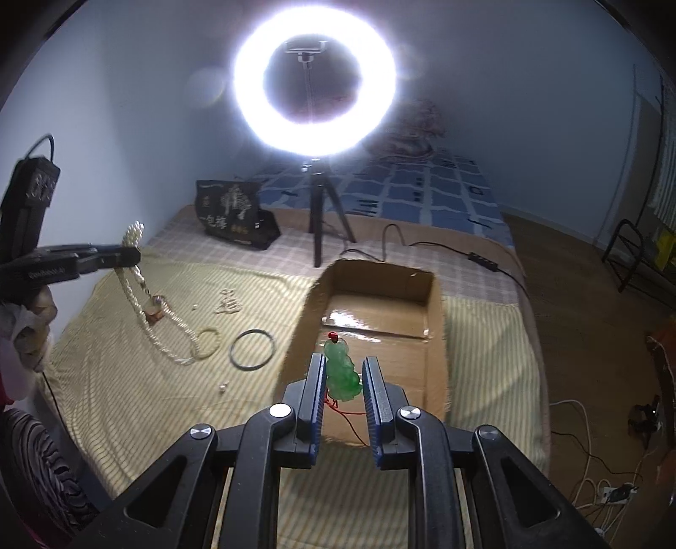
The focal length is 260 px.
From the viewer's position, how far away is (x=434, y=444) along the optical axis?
0.06 metres

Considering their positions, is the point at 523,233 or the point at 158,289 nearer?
the point at 158,289

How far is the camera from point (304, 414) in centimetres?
7.6

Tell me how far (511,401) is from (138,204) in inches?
37.25

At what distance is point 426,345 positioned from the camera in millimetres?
348

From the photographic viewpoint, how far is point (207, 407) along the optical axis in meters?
0.29

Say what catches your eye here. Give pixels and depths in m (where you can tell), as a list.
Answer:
- dark bangle (251, 351)
- open cardboard box (435, 322): 0.334 m
- ring light tripod (317, 213)
- black bag (235, 220): 0.525 m
- pale bead bracelet (209, 337)
- necklace (143, 317)

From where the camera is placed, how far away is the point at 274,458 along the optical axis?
0.06 metres

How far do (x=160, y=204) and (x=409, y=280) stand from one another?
0.74 meters

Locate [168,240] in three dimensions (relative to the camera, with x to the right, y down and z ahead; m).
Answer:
(-0.481, -0.147, 0.601)

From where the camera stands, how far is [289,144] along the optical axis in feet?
1.29

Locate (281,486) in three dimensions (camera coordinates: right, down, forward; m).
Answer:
(-0.065, 0.212, 0.222)

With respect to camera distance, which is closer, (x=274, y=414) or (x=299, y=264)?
(x=274, y=414)

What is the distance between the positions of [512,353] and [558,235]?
1.67m

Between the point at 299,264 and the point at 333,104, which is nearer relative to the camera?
the point at 333,104

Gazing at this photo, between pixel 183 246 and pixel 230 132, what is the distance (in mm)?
547

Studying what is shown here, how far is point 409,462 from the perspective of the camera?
2.55 inches

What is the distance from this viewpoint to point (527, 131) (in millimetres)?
1033
